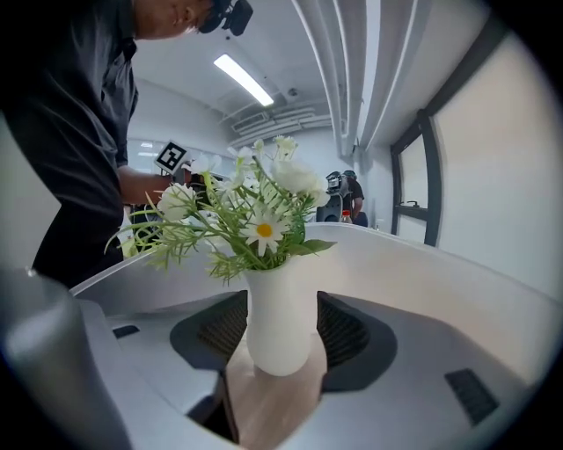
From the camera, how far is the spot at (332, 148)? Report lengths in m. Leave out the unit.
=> 2.474
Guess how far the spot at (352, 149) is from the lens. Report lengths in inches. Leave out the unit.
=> 79.1
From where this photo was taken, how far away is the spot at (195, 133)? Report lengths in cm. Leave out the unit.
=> 219.5
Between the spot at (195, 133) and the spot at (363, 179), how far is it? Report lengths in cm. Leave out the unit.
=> 348.5
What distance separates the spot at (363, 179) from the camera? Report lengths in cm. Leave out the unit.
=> 208.8
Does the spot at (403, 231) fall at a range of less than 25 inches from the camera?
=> No
